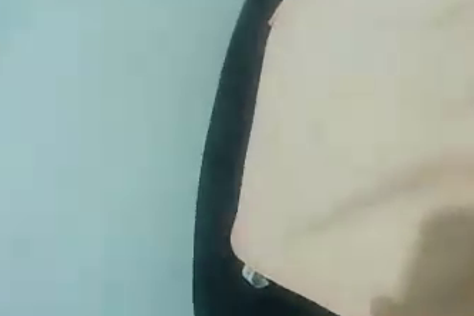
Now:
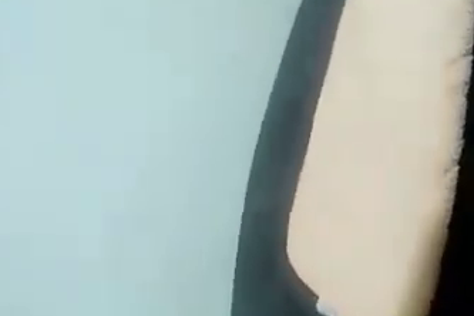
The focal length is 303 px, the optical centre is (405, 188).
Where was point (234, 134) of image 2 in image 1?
[183, 155]
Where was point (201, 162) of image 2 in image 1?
[159, 181]
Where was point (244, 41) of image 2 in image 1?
[186, 74]
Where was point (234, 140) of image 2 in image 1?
[183, 160]
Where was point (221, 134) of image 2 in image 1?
[173, 156]
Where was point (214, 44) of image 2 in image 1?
[162, 79]
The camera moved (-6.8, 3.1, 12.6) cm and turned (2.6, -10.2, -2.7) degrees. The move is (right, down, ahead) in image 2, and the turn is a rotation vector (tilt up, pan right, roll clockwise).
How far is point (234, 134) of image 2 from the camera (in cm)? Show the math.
Same point in image 1: (183, 155)
Lens distortion: too large to triangulate
Estimated depth ≈ 47.0 cm
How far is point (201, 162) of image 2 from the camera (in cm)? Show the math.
Same point in image 1: (159, 181)
Lens distortion: too large to triangulate
Estimated depth ≈ 43.1 cm
